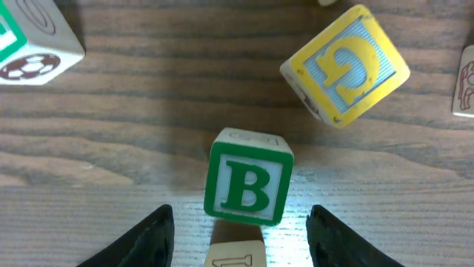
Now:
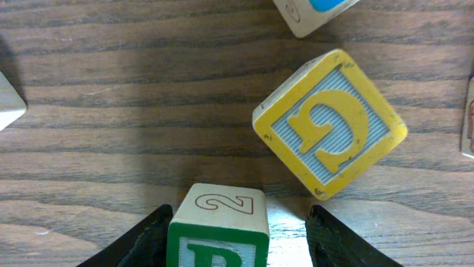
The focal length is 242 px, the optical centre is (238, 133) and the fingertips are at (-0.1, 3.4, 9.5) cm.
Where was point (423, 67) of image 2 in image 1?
[424, 37]
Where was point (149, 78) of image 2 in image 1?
[194, 34]
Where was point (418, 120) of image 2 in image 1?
[418, 83]
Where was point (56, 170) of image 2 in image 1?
[105, 111]
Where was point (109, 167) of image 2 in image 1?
[151, 111]
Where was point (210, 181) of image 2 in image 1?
[238, 127]
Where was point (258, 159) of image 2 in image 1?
[281, 110]
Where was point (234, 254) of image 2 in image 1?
[264, 171]
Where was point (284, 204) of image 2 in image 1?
[298, 152]
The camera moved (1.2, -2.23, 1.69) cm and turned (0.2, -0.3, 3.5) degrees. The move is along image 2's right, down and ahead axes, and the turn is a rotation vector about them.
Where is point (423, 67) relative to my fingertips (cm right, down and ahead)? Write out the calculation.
In image 1: (424, 37)
Lens distortion: small
Corrected for the turn = (424, 37) rotated by (-0.2, 0.3, -3.5) degrees = (420, 26)
Disparity in y = 26 − 67 = -41 px
Pixels from centre = 26 − 133 = -107 px
Depth = (focal length × move down − pixels from centre × move ahead) ÷ disparity = (242 × (-2.23) − (-107) × 1.69) ÷ (-41) = (-539.66 − (-180.83)) ÷ (-41) = -358.83 ÷ (-41) = 8.8 cm
Right of the camera = (x − centre x) × depth ÷ focal length = (423 − 238) × 8.8 ÷ 242 = 6.7 cm
Down from the camera = (y − centre y) × depth ÷ focal length = (67 − 133) × 8.8 ÷ 242 = -2.4 cm
Offset = (right, down, depth) − fingertips = (6.7, -2.4, 8.8) − (-0.1, 3.4, 9.5) = (6.8, -5.8, -0.7) cm
Is that point where the fingertips would close? no
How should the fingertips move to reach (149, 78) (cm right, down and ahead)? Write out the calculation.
In image 1: (194, 34)
Lens distortion: small
Corrected for the turn = (194, 34) rotated by (-0.2, 0.3, -3.5) degrees = (189, 38)
Disparity in x = 189 − 149 = 40 px
Pixels from centre = 189 − 238 = -49 px
Depth = (focal length × move right − pixels from centre × move ahead) ÷ disparity = (242 × 1.2 − (-49) × 1.69) ÷ 40 = (290.4 − (-82.81)) ÷ 40 = 373.21 ÷ 40 = 9.3 cm
Right of the camera = (x − centre x) × depth ÷ focal length = (149 − 238) × 9.3 ÷ 242 = -3.4 cm
Down from the camera = (y − centre y) × depth ÷ focal length = (78 − 133) × 9.3 ÷ 242 = -2.1 cm
Offset = (right, down, depth) − fingertips = (-3.4, -2.1, 9.3) − (-0.1, 3.4, 9.5) = (-3.3, -5.5, -0.2) cm
Is that point where the fingertips would close? no
